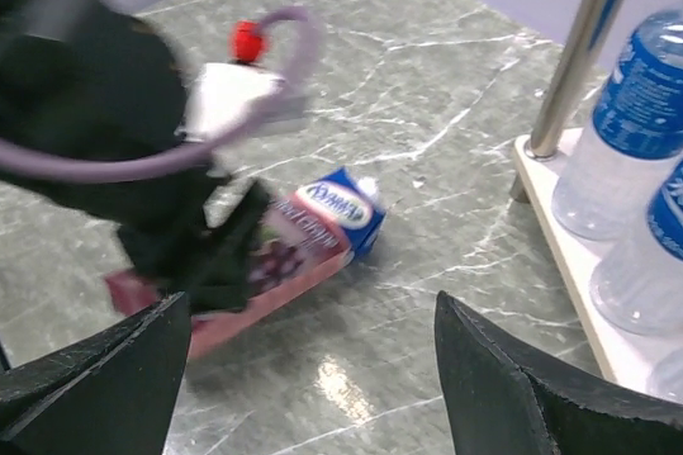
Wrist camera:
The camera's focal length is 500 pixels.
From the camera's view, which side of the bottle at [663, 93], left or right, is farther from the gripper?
Right.

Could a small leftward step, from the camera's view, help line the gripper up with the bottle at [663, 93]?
No.

